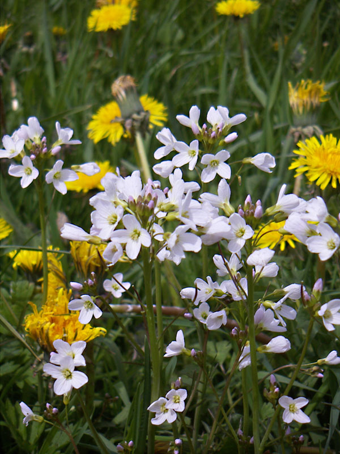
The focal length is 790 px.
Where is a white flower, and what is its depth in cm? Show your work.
Location: (65, 376)
Opposite edges: (44, 365), (82, 385)
Apparent size = √((82 − 44)² + (385 − 365)²) = 43 px
True size ≈ 1.9 cm
Depth = focal length × true size ÷ apparent size = 790 × 1.9 ÷ 43 = 34.9 cm
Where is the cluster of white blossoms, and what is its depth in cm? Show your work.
Location: (66, 366)
Opposite edges: (64, 395), (68, 343)
Apparent size = √((68 − 64)² + (395 − 343)²) = 52 px
True size ≈ 2.3 cm
Depth = focal length × true size ÷ apparent size = 790 × 2.3 ÷ 52 = 34.9 cm
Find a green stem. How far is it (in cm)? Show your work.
Location: (253, 357)
Opposite edges: (248, 265), (256, 451)
Apparent size = √((256 − 248)² + (451 − 265)²) = 186 px
True size ≈ 8.2 cm
Depth = focal length × true size ÷ apparent size = 790 × 8.2 ÷ 186 = 34.8 cm
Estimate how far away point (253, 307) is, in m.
0.347
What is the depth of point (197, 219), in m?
0.331
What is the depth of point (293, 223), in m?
0.329
